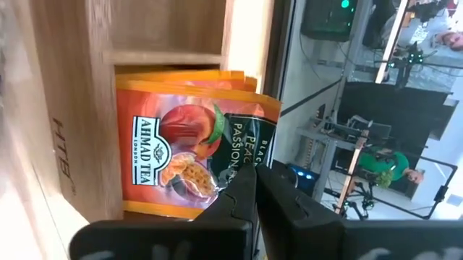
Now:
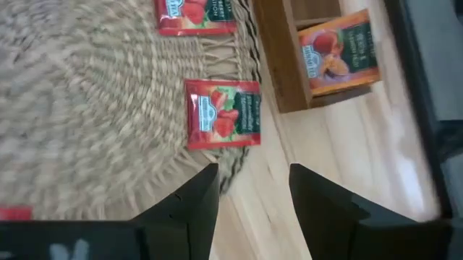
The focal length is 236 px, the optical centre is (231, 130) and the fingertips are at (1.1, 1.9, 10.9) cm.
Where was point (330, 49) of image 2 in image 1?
[194, 144]
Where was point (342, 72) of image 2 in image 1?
[203, 192]
